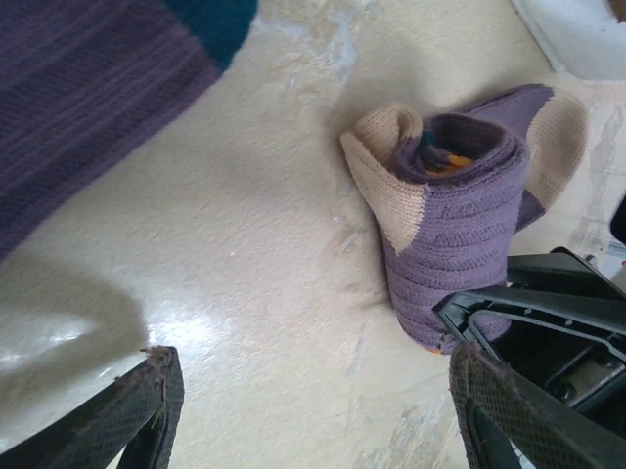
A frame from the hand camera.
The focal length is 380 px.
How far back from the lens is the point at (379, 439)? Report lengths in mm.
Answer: 211 mm
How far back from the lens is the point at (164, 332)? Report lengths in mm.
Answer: 106 mm
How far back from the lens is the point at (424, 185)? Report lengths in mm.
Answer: 117 mm
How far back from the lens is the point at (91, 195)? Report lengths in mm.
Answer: 84 mm
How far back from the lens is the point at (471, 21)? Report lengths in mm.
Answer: 163 mm
